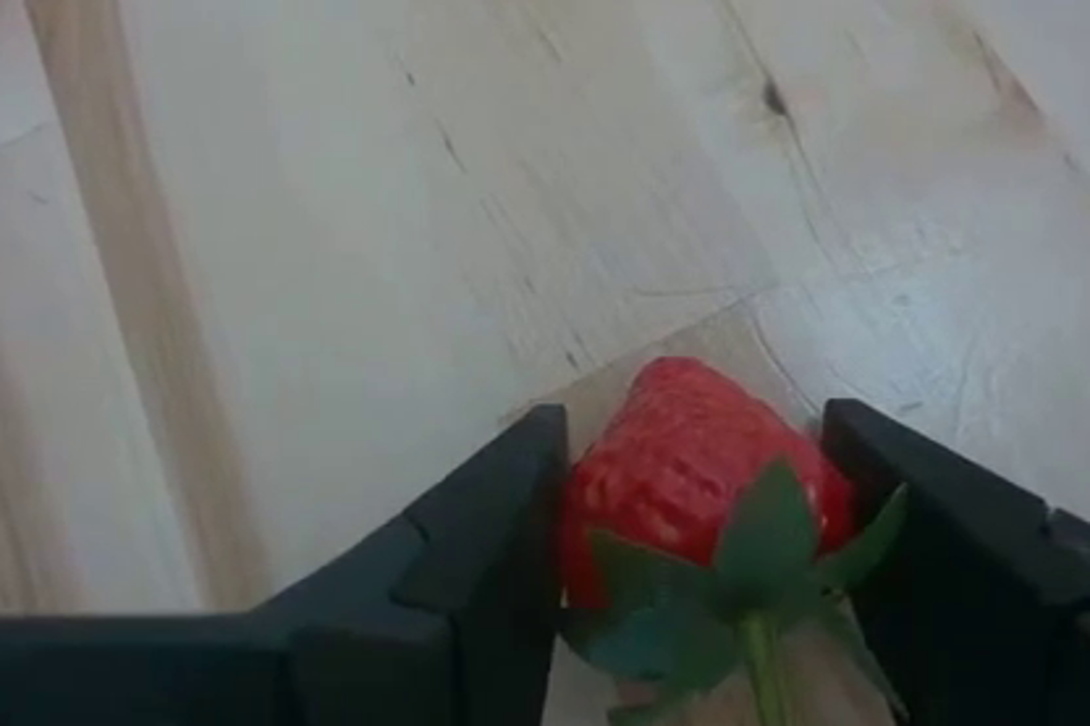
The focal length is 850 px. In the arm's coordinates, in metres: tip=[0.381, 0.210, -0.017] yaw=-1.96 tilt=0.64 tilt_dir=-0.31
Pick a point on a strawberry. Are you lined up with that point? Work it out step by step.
Strawberry: pixel (708, 549)
Spot straight below the gripper: (699, 432)
Error right in the image ~ -0.001 m
Error up in the image ~ -0.014 m
Image right, in the arm's axes = (cos(yaw), sin(yaw)) = (cos(-1.96), sin(-1.96)) = (-0.379, -0.925)
Image up, in the arm's axes = (-sin(yaw), cos(yaw)) = (0.925, -0.379)
Move = error right * image right + error up * image up = -0.001 * (-0.379, -0.925) + (-0.014) * (0.925, -0.379) = (-0.013, 0.006) m
Goal = tip + move = (0.381, 0.210) + (-0.013, 0.006) = (0.368, 0.216) m
Length of the move = sqrt((-0.013)**2 + 0.006**2) = 0.014 m
Lined up (within 0.02 m)? 0.014 < 0.02, so yes
